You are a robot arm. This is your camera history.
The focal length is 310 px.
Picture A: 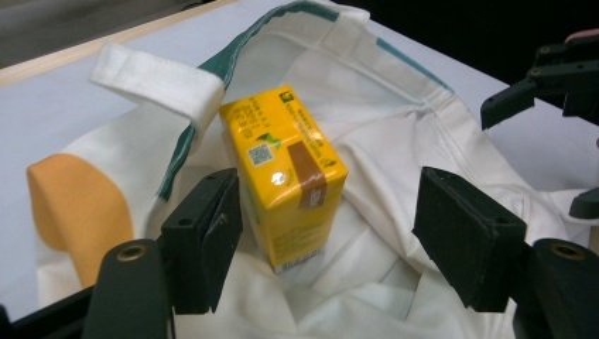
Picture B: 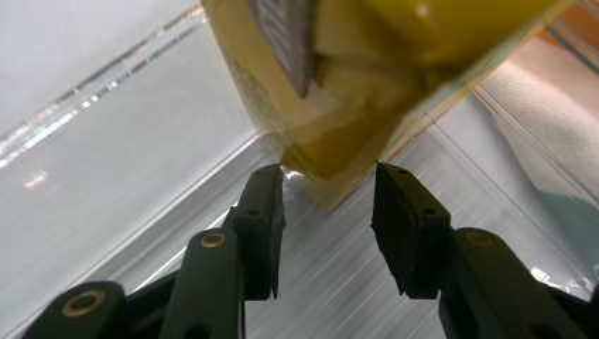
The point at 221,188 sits 0.130 m from the camera.
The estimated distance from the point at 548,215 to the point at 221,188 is 0.139 m.
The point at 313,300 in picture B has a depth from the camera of 0.120 m.
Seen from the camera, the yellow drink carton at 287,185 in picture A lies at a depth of 0.132 m.
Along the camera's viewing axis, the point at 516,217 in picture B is 0.133 m out.
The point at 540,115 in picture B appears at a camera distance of 0.118 m.
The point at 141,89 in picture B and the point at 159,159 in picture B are 0.033 m apart.
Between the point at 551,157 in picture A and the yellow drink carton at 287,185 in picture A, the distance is 0.346 m.
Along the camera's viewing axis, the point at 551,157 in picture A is 0.332 m out.
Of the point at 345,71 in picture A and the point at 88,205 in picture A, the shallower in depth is the point at 88,205 in picture A.
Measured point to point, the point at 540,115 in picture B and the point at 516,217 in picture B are 0.045 m apart.
